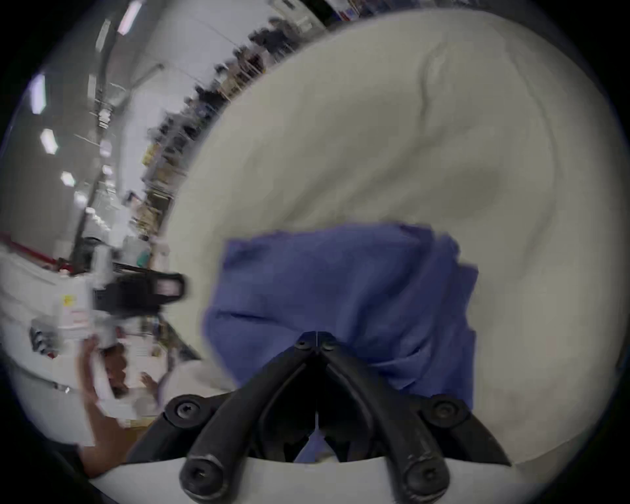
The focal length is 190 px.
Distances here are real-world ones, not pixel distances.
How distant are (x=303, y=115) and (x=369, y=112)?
0.486 feet

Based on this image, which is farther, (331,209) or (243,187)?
(243,187)

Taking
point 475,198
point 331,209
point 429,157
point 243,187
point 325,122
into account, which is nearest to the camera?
point 475,198

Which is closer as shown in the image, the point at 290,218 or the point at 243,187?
the point at 290,218

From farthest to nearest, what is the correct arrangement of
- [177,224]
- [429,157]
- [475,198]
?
[177,224]
[429,157]
[475,198]

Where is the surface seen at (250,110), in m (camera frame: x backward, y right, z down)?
(-0.522, -0.232, -0.512)

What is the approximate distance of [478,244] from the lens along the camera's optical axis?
0.113 meters

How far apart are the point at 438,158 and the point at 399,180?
4.6cm

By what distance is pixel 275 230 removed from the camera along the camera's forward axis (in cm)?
24.5

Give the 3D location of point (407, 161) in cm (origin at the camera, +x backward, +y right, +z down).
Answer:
(-15.5, 9.1, -8.9)

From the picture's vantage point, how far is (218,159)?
51.1 centimetres

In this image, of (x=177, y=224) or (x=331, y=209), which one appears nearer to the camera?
(x=331, y=209)

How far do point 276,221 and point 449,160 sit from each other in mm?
214

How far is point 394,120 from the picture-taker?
0.575ft

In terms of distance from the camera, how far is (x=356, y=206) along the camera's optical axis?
179mm

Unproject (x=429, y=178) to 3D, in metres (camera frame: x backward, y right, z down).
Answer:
(-0.139, 0.103, -0.066)

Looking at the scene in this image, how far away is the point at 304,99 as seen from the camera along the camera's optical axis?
315 millimetres

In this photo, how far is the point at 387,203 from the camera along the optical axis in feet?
0.523

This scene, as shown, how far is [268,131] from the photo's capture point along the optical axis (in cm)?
35.0

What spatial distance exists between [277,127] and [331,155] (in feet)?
0.690

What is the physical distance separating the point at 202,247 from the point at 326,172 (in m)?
0.325

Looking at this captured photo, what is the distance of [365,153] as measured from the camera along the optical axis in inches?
7.38

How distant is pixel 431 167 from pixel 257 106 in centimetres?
63.4
